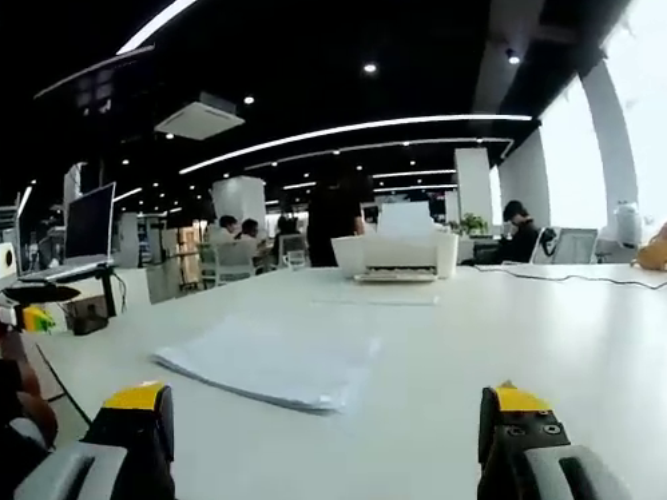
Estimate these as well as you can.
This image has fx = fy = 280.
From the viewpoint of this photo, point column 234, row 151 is 4838 mm away.
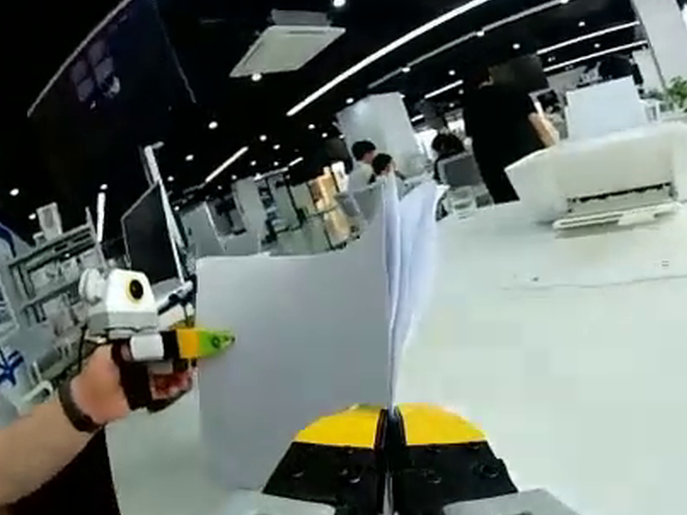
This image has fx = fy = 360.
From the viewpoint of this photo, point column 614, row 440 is 172 mm away.
